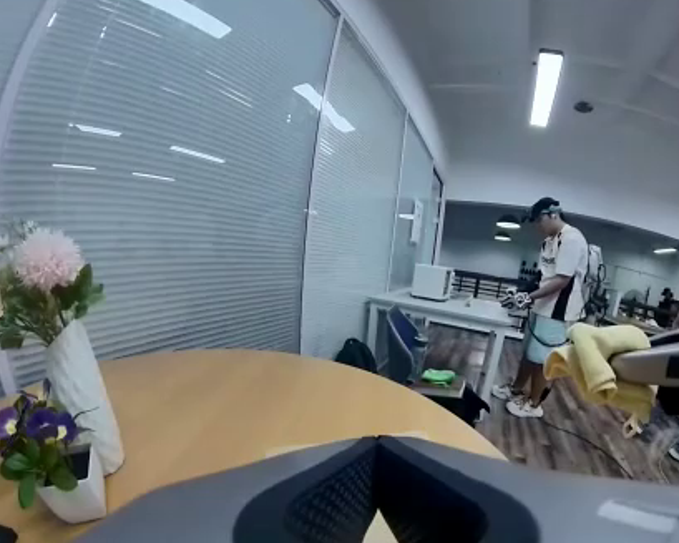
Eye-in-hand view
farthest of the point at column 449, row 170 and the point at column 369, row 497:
point at column 449, row 170
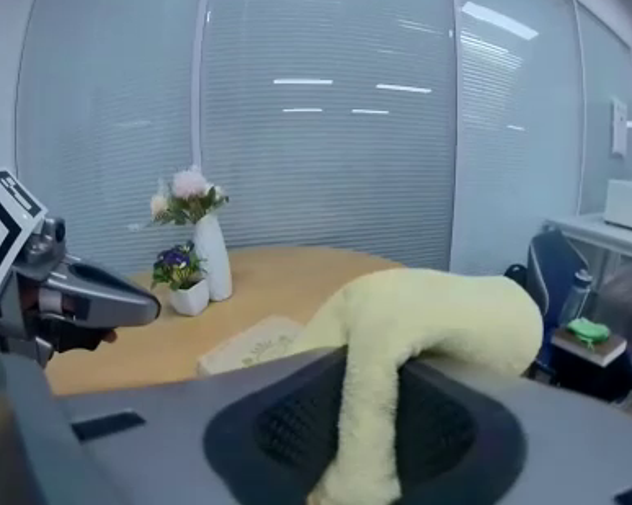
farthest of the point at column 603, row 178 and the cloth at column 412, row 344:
point at column 603, row 178
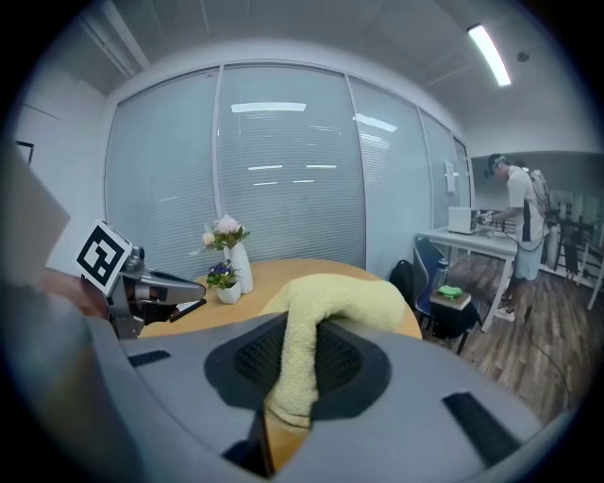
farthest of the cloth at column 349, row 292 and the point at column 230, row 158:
point at column 230, row 158
